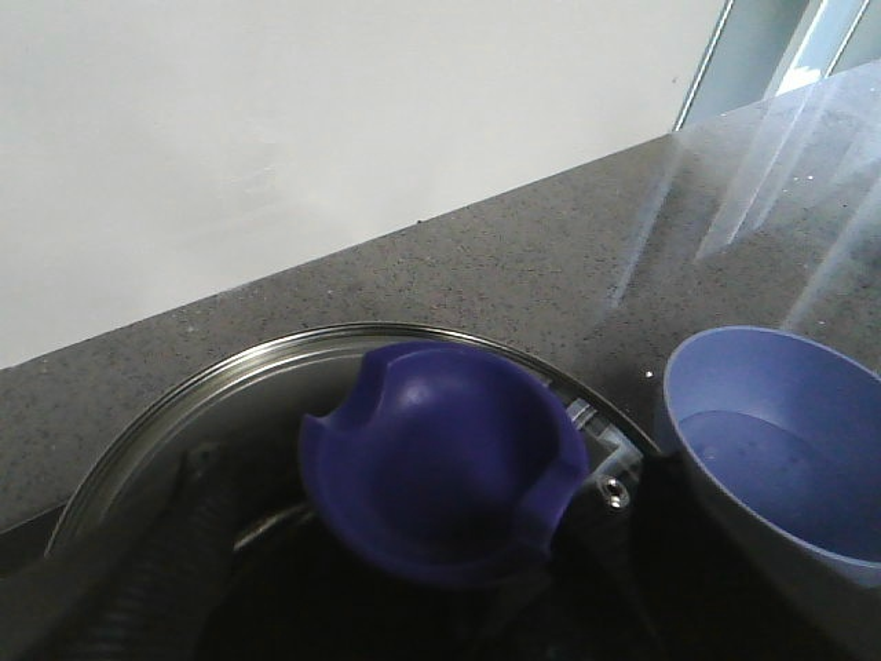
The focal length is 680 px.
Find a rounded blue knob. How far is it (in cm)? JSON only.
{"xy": [441, 462], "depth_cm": 14.5}
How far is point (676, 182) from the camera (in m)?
0.665
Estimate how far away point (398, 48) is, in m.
0.420
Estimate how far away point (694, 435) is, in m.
0.396
